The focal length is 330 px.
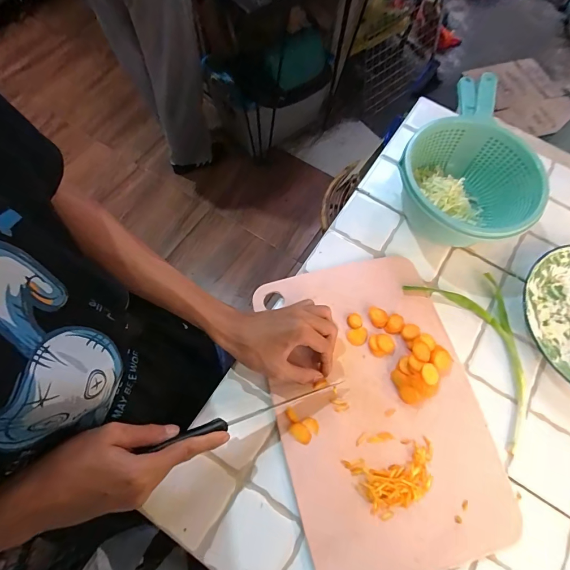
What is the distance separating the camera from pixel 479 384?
412 mm

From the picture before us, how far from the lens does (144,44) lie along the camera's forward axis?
105.1 centimetres

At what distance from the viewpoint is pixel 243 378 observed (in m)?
0.404

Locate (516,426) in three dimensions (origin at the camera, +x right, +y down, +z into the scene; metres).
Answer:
(0.278, 0.170, 0.396)

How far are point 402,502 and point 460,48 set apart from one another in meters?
2.606

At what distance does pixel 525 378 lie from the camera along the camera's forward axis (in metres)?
0.418

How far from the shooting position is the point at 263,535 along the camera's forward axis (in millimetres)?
346

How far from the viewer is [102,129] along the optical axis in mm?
1717

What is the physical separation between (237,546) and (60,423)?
219 mm

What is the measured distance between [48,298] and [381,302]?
358 millimetres

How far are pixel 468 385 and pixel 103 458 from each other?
1.296 feet

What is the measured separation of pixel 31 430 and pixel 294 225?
56.22 inches

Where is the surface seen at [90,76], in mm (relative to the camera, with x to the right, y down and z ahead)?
(-1021, -1095, 1728)

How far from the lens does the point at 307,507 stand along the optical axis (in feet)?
1.171

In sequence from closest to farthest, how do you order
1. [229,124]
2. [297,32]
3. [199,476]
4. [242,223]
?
1. [199,476]
2. [297,32]
3. [242,223]
4. [229,124]

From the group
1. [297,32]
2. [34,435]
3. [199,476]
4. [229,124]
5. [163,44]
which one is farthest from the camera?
[229,124]

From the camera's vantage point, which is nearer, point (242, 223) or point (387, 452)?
point (387, 452)

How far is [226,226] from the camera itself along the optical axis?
1601 mm

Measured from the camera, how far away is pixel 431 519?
13.92 inches

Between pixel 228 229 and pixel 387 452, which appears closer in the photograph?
pixel 387 452

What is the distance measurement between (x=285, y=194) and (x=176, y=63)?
71.5 cm

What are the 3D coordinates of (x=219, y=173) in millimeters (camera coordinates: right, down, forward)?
(-332, -562, 1659)

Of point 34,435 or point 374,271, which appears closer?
point 34,435
